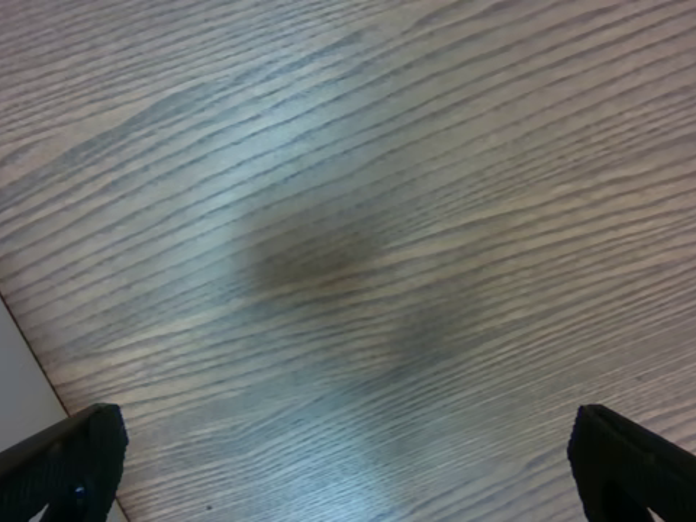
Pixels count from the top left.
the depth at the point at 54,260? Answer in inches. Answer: 10.2 inches
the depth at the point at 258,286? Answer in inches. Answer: 10.7 inches
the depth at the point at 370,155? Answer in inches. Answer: 10.6 inches
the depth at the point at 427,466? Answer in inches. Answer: 11.8 inches
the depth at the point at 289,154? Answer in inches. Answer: 10.4 inches
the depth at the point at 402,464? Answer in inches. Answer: 11.7 inches
